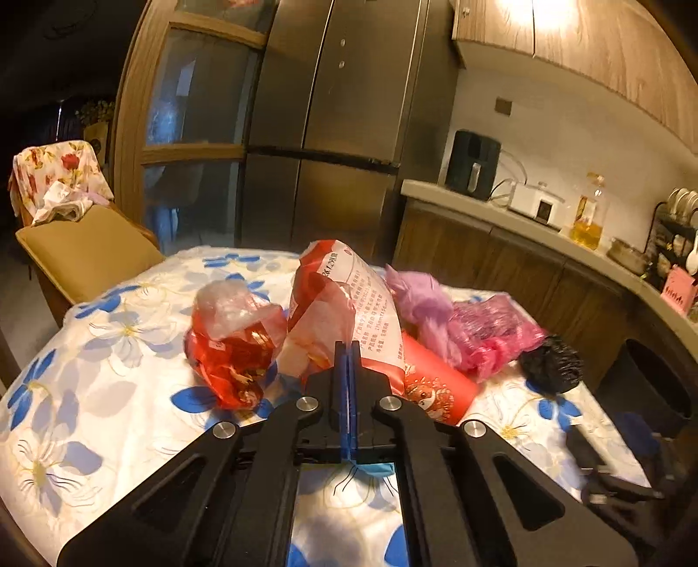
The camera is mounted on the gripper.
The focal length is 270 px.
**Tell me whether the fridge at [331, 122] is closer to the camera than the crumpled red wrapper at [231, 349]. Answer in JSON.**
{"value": false}

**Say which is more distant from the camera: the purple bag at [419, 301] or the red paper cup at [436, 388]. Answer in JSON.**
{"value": "purple bag"}

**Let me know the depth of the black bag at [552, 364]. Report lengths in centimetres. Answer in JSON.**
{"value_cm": 23.7}

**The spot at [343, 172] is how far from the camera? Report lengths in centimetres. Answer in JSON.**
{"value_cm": 85.5}

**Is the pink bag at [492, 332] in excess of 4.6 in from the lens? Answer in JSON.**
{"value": true}

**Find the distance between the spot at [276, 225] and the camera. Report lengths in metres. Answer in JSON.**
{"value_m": 1.081}

